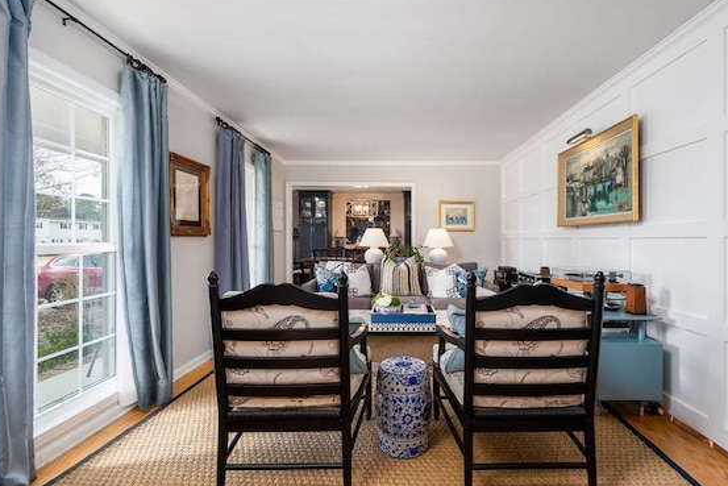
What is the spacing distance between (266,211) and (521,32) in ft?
11.8

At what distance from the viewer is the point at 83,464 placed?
73.5 inches

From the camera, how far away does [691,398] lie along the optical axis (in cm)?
200

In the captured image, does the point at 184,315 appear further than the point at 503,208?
No

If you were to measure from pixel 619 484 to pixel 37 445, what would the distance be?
2.90 metres

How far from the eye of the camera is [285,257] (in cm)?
593

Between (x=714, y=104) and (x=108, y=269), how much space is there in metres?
3.83

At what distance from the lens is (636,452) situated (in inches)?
71.1

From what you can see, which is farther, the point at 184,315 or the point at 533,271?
the point at 533,271

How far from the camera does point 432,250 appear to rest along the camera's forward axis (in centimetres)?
536

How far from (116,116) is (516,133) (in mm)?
3959

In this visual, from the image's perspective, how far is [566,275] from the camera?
2.83 m

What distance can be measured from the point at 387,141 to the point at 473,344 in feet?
11.7

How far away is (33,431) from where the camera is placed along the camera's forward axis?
5.96 ft

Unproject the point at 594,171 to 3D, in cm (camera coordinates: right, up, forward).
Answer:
(200, 61, 290)

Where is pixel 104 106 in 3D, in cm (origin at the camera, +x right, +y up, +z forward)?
(-164, 87, 230)

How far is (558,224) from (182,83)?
3735 mm

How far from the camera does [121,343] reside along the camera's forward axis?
241cm

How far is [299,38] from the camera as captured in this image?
7.24 feet

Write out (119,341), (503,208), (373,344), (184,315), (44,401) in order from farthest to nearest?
(503,208), (373,344), (184,315), (119,341), (44,401)

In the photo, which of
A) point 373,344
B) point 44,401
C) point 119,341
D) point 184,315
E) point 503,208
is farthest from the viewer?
point 503,208

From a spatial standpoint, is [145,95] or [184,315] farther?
[184,315]

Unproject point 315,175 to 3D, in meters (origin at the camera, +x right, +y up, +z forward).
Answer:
(-0.79, 1.11, 5.80)
